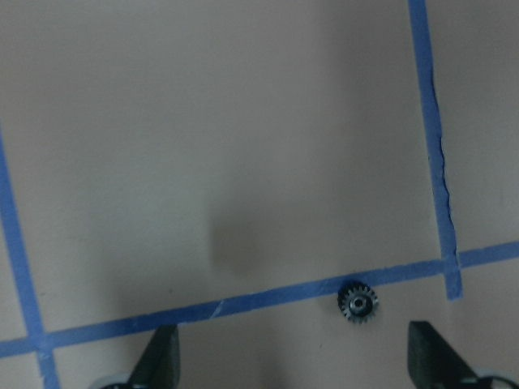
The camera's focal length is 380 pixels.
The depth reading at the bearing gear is 0.218 meters.
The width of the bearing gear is 0.025 meters.
